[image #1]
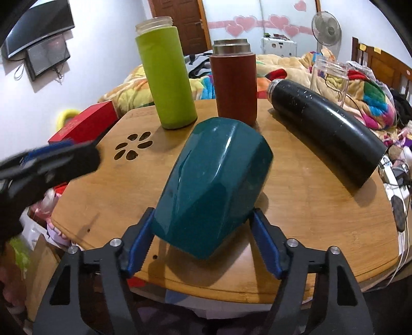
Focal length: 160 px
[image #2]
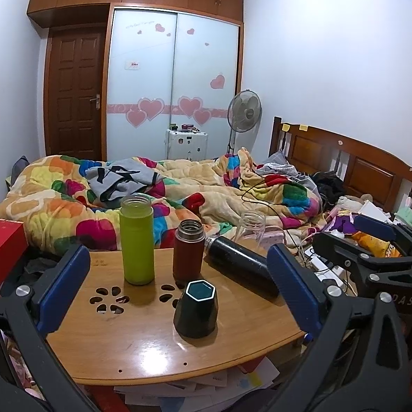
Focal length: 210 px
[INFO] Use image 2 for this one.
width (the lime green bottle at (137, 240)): 5.9 cm
